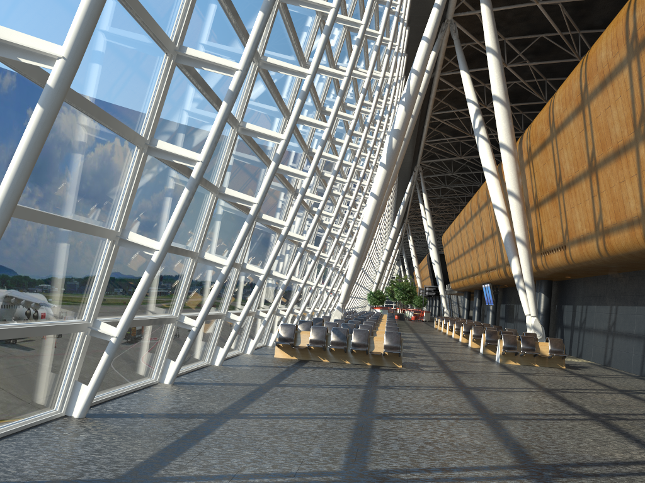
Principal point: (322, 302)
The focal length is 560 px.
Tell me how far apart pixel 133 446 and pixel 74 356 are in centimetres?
166

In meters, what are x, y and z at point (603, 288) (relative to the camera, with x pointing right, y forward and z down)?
(9.56, 18.92, -0.43)

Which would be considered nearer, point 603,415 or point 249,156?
point 603,415

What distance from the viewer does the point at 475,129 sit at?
2379 cm

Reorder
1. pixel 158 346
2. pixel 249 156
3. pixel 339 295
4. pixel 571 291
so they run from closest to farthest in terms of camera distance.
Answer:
pixel 158 346, pixel 249 156, pixel 571 291, pixel 339 295

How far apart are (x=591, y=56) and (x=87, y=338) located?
12837mm

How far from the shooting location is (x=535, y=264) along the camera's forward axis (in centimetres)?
2088

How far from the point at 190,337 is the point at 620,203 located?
10.2m

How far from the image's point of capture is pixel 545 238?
1908 centimetres

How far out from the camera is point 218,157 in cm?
888

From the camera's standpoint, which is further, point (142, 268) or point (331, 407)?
point (331, 407)

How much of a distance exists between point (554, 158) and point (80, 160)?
48.9ft

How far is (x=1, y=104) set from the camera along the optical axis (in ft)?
14.0

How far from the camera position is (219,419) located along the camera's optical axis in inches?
273

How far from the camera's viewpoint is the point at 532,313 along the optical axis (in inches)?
827

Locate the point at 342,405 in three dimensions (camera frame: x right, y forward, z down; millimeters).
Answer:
(309, 8388, 1568)

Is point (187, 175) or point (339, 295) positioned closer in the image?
point (187, 175)

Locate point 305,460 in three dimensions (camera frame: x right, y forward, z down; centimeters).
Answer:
(-16, 544, 155)

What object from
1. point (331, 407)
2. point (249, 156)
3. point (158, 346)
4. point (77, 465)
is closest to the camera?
point (77, 465)

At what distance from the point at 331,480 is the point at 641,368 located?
14.0 meters

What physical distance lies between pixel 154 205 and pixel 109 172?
126 cm

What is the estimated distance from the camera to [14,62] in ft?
13.7

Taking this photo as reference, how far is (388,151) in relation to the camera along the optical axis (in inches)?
799
